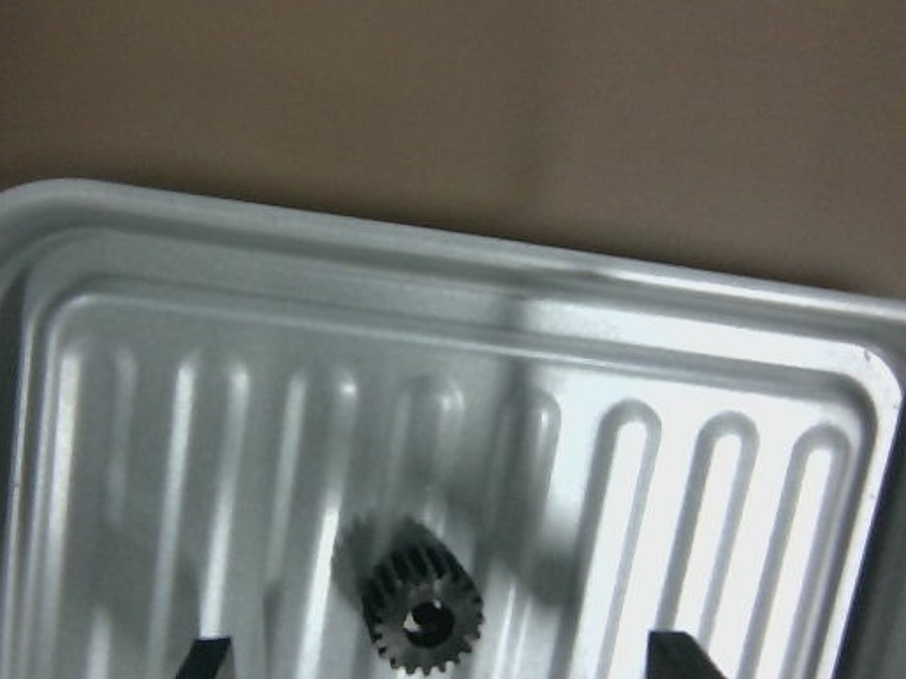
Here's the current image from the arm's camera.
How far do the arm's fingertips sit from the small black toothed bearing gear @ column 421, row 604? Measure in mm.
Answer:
roughly 14 millimetres
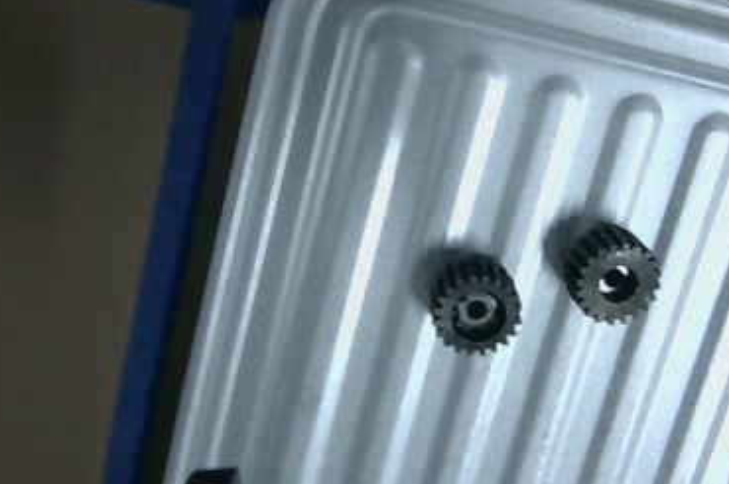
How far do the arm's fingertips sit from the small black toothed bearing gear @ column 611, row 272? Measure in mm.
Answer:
roughly 82 millimetres
